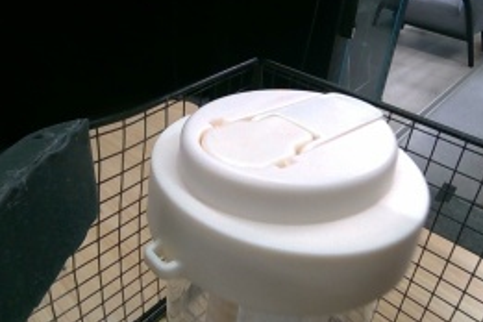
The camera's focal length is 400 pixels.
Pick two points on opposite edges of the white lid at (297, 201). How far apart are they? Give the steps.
Real span ≈ 7.5 cm
Edges: (151, 193), (426, 209)
Span in the image = sqrt((426 - 151)^2 + (209 - 193)^2) = 275 px
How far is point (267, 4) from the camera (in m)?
1.370
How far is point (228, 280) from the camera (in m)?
0.095
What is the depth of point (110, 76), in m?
1.233
